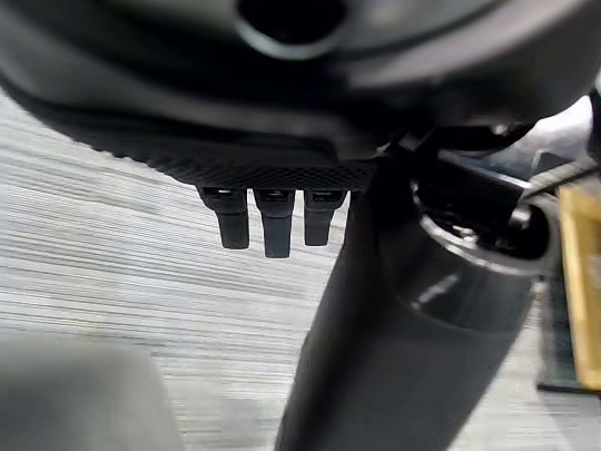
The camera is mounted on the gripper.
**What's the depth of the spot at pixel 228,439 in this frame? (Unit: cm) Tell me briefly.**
Depth: 51.8 centimetres.

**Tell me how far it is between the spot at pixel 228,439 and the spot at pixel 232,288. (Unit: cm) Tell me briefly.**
Somewhere around 23.9 centimetres.

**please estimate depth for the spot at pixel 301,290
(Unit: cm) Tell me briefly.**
Close to 62.6 centimetres.

